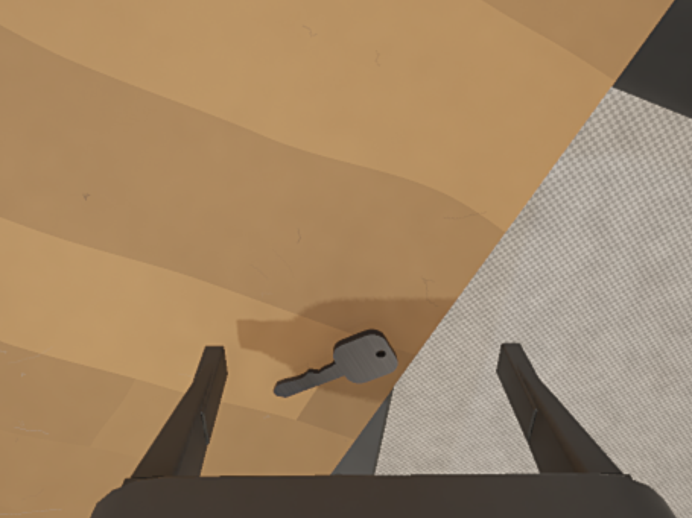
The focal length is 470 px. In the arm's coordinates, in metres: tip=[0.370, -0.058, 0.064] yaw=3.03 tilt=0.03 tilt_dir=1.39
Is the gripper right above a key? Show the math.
Key: pixel (347, 362)
Where the gripper would land: (359, 328)
Gap right in the image ≈ -0.005 m
Gap up in the image ≈ -0.014 m
Image right, in the arm's axes = (cos(yaw), sin(yaw)) = (cos(3.03), sin(3.03)) = (-0.994, 0.111)
Image up, in the arm's axes = (-sin(yaw), cos(yaw)) = (-0.111, -0.994)
Move = gap right × image right + gap up × image up = -0.005 × (-0.994, 0.111) + (-0.014) × (-0.111, -0.994) = (0.007, 0.013) m
Goal = tip + move = (0.370, -0.058) + (0.007, 0.013) = (0.377, -0.045) m
Length of the move = √(0.007² + 0.013²) = 0.015 m
Lined up (within 0.02 m)? 0.015 < 0.02, so yes
